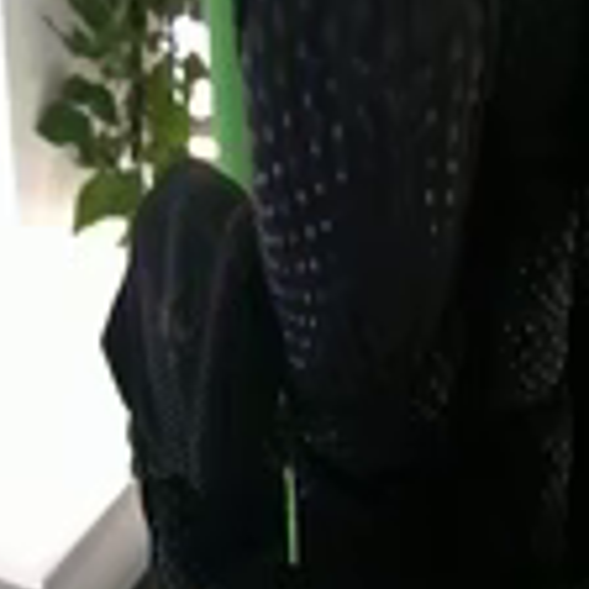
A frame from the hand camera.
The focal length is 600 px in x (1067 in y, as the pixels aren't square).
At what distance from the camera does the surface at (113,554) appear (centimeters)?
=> ~322.2 centimeters
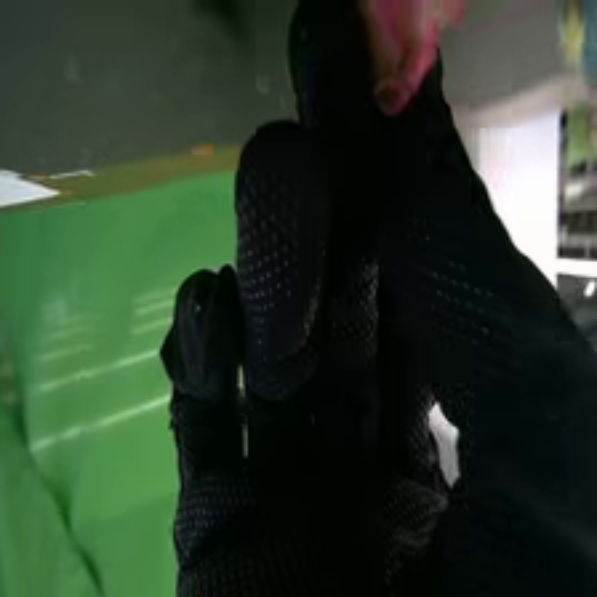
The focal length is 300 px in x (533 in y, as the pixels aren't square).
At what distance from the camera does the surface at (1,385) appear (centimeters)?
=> ~93.9 centimeters
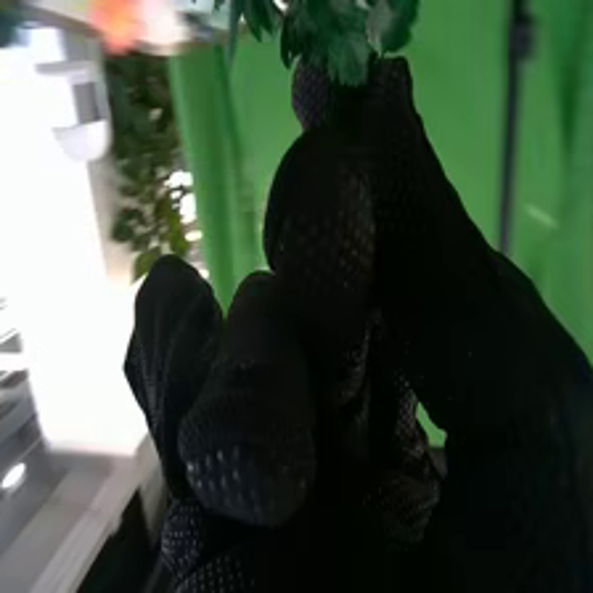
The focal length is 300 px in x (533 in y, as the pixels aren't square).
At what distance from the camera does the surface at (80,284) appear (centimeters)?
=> ~262.8 centimeters
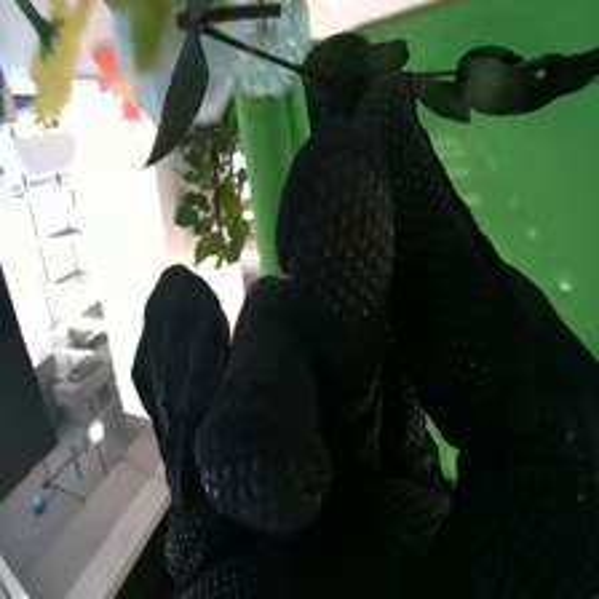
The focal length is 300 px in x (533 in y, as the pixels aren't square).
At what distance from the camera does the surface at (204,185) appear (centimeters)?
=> ~279.3 centimeters
